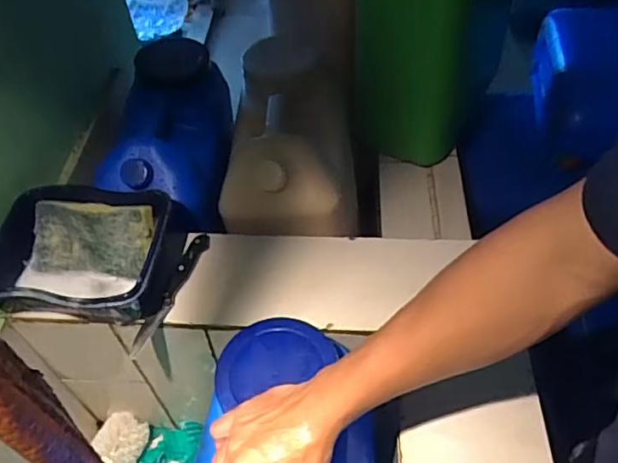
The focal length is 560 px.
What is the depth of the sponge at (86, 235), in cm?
69.6
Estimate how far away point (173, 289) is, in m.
0.681
